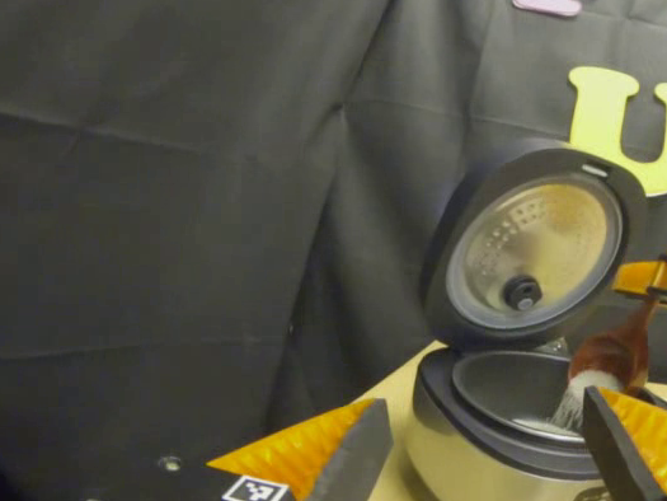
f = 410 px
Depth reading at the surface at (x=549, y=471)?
I'd say 21.5 cm.

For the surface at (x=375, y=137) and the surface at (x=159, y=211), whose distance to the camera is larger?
The surface at (x=375, y=137) lies farther out.

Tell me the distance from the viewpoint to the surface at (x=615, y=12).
69.3 cm, roughly.

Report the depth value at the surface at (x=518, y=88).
Maybe 81.9 cm.

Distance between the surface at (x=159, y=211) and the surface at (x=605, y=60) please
Straight line: 105.4 cm.

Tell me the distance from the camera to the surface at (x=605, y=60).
Looks like 72.0 cm.

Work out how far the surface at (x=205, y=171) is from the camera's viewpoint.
Around 70.5 cm.

